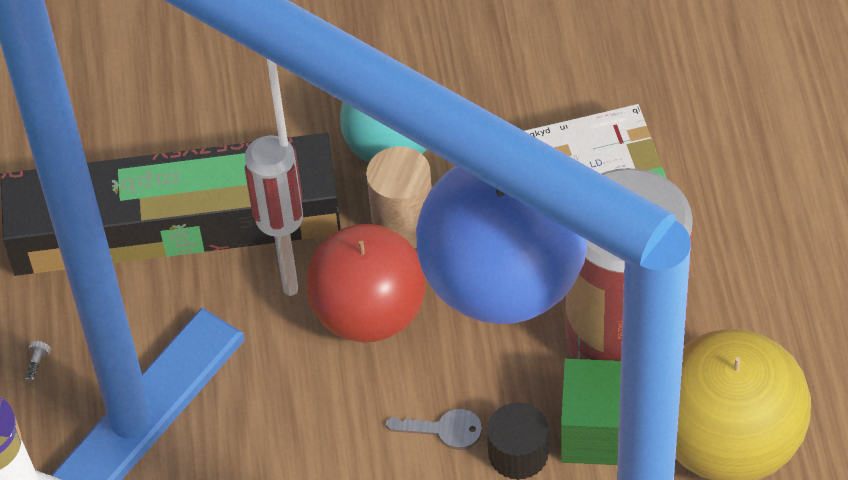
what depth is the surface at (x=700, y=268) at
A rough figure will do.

~1.5 m

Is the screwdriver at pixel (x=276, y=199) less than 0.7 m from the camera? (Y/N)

N

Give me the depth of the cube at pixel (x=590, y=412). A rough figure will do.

~1.4 m

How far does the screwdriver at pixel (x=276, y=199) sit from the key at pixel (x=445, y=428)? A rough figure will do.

~0.4 m

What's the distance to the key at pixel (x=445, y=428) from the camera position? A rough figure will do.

~1.4 m

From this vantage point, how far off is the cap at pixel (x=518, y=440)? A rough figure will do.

~1.4 m

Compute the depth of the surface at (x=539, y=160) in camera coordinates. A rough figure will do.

~1.0 m

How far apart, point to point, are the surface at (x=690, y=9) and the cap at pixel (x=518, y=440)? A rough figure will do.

~0.3 m

